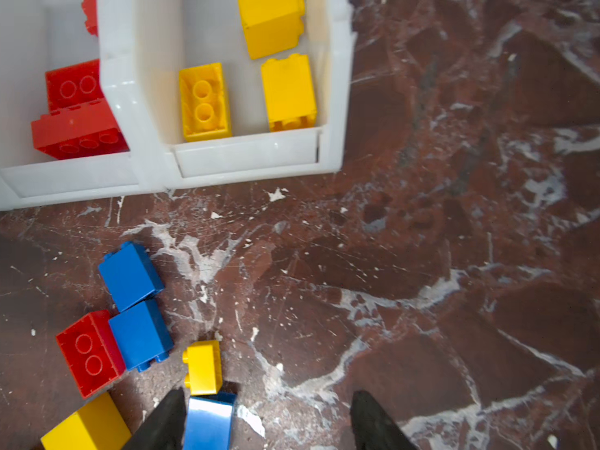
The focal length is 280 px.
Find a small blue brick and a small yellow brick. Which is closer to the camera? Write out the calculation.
Small blue brick: pixel (142, 338), depth ~ 20.1 cm
Small yellow brick: pixel (289, 94), depth ~ 18.1 cm
Depths: 18.1 < 20.1
Closer to the camera: small yellow brick
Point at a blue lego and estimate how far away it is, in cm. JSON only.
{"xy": [210, 410], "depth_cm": 19.2}
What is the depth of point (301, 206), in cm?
21.1
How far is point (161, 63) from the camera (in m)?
0.18
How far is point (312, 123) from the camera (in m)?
0.19
